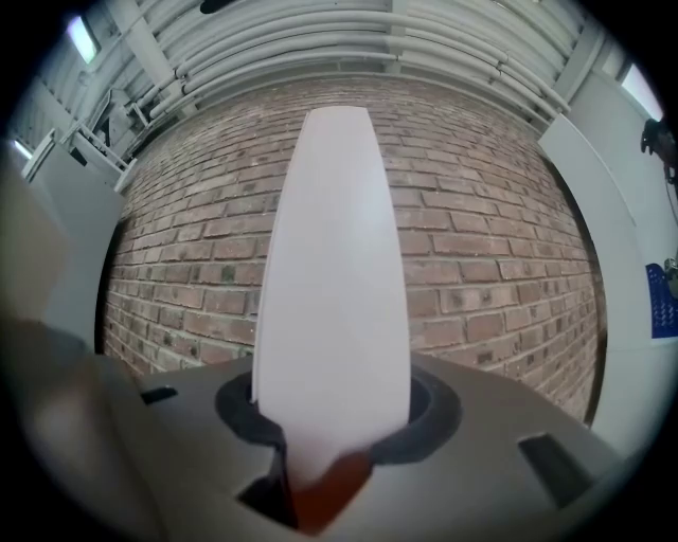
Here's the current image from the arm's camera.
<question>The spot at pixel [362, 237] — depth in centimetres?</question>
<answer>6.8</answer>
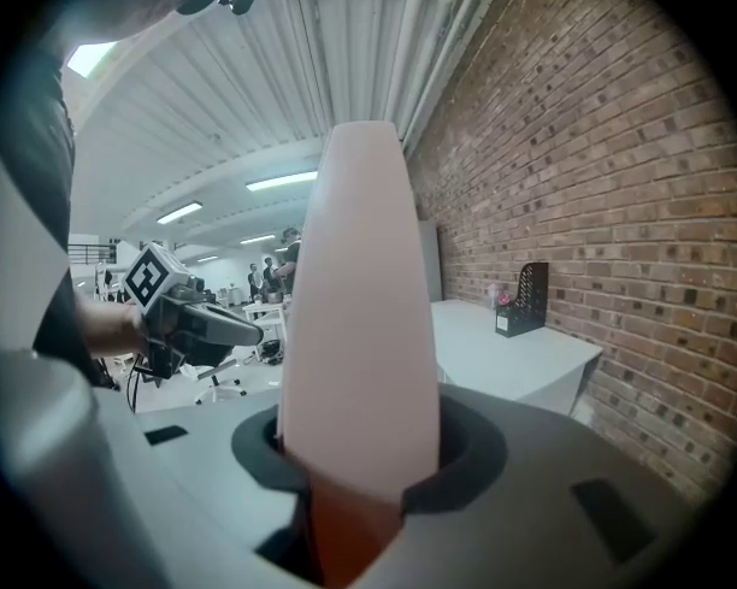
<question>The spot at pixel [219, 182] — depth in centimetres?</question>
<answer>212.3</answer>
